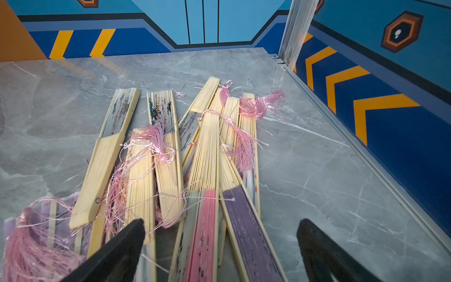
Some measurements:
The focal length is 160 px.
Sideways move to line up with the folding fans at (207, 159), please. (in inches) Left: 0.7 inches.
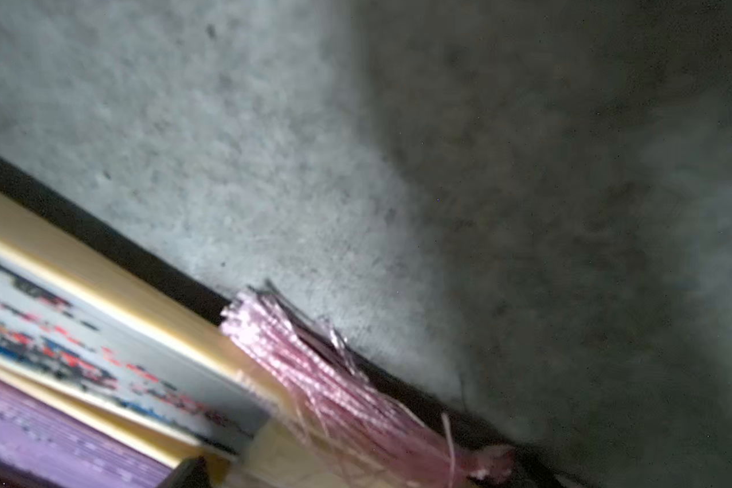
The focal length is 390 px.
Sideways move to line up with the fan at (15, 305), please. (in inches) Left: 2.9 inches.
